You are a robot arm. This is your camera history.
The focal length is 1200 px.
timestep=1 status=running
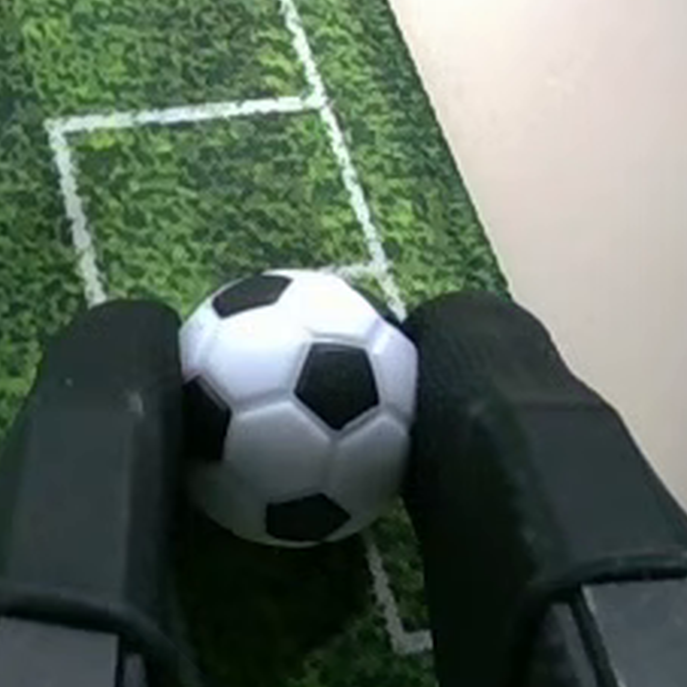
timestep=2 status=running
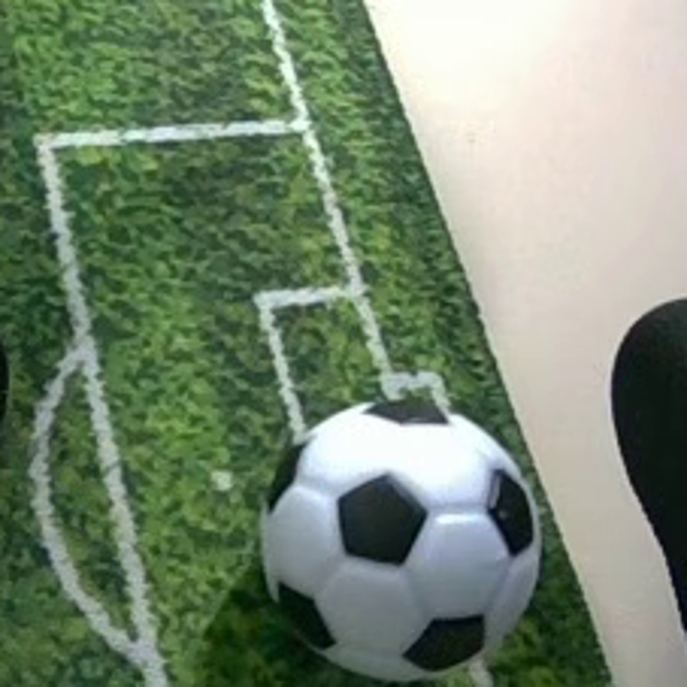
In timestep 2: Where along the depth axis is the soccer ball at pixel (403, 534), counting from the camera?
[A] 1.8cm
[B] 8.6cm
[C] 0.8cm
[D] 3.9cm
B
